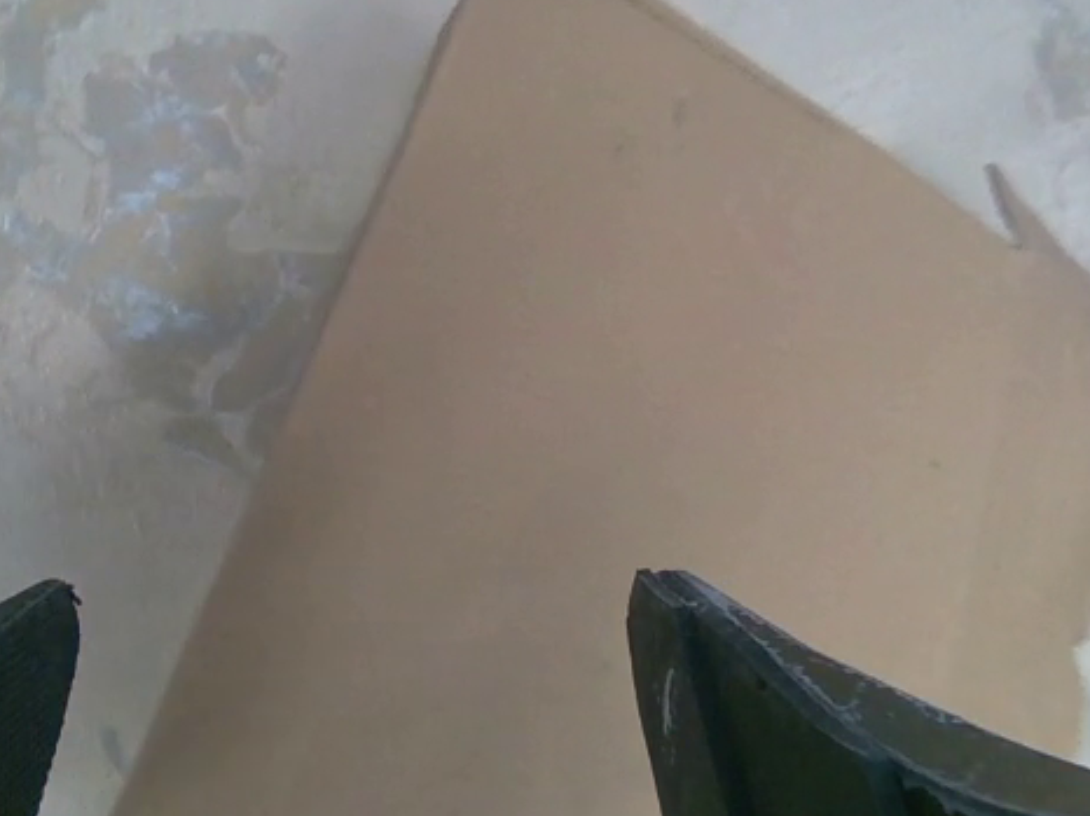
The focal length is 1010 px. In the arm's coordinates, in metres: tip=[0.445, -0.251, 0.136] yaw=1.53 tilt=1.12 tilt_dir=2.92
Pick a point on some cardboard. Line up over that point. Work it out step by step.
Cardboard: pixel (698, 358)
Where the gripper would land: (278, 610)
Gap right in the image ≈ 0.103 m
Gap up in the image ≈ 0.064 m
Image right, in the arm's axes = (cos(yaw), sin(yaw)) = (cos(1.53), sin(1.53)) = (0.041, 0.999)
Image up, in the arm's axes = (-sin(yaw), cos(yaw)) = (-0.999, 0.041)
Move = gap right × image right + gap up × image up = 0.103 × (0.041, 0.999) + 0.064 × (-0.999, 0.041) = (-0.060, 0.106) m
Goal = tip + move = (0.445, -0.251) + (-0.060, 0.106) = (0.385, -0.145) m
Distance to move = √((-0.060)² + 0.106²) = 0.122 m
Lined up before the move (within 0.02 m)? 0.122 ≥ 0.02, so no
